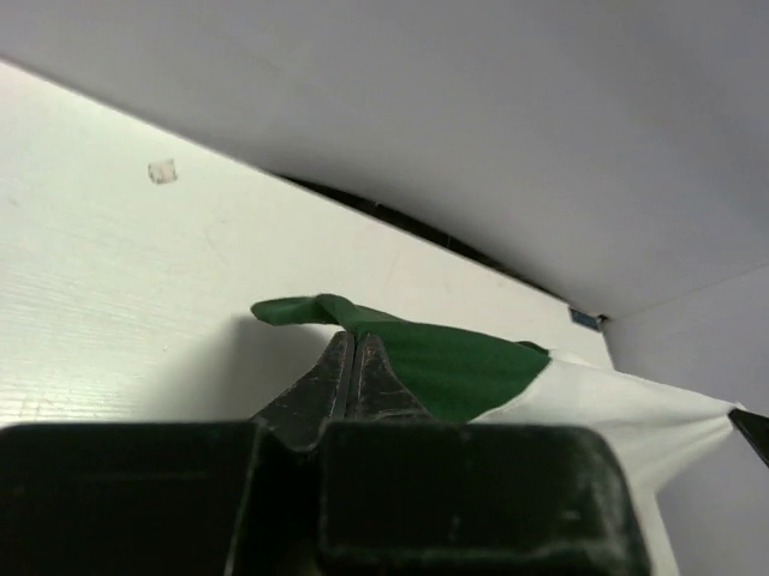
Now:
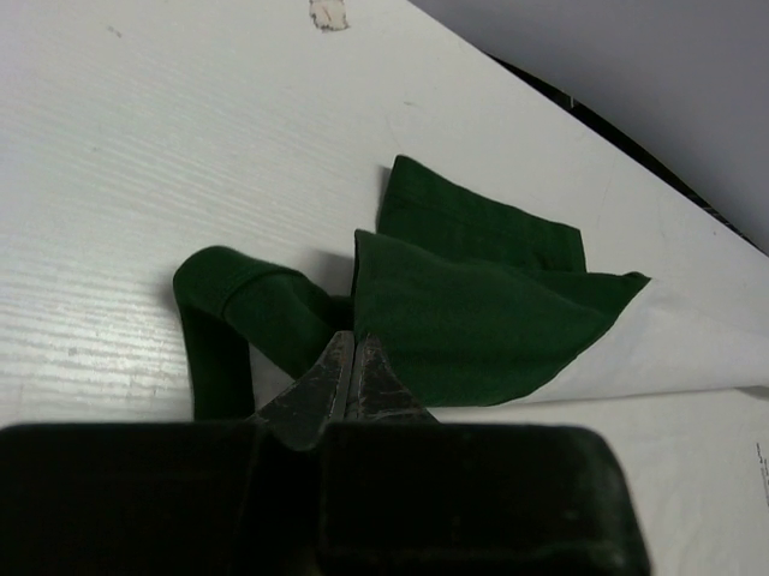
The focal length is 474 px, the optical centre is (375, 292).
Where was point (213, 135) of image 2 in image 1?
[79, 256]
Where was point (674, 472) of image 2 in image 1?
hidden
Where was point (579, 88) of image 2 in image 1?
[372, 194]
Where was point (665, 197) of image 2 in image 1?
[450, 263]
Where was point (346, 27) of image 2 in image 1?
[175, 178]
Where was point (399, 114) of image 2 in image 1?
[216, 229]
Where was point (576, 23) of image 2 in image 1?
[349, 157]
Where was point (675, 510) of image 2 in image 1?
hidden
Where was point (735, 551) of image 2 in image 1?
hidden
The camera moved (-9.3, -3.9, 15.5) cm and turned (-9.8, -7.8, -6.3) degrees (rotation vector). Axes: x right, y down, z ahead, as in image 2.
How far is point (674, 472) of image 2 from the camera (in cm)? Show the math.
Match in image 1: hidden, so can't triangulate
Estimated depth ≈ 37.4 cm
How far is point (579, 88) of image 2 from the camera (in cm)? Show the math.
Match in image 1: (372, 194)
Lens distortion: small
With the camera's turn undone = (372, 194) rotated by (9.8, 7.8, 6.3) degrees = (455, 108)
Parallax in x = 455 − 579 = -124 px
Pixels from centre = 455 − 375 = 80 px
Depth = (focal length × move right − pixels from centre × move ahead) / parallax = (474 × (-9.3) − 80 × 15.5) / (-124) = (-4408.2 − 1240) / (-124) = -5648.2 / (-124) = 45.5 cm
